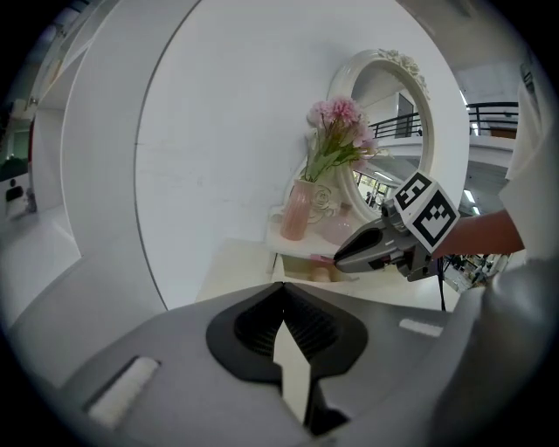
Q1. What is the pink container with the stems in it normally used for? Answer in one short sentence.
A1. It is a vase, used for holding flowers.

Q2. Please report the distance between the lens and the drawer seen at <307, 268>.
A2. About 29.8 cm.

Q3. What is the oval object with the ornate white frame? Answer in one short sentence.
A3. It is a mirror.

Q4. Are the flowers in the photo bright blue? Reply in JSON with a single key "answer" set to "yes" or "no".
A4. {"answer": "no"}

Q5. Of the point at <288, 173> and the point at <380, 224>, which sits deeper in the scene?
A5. The point at <288, 173>.

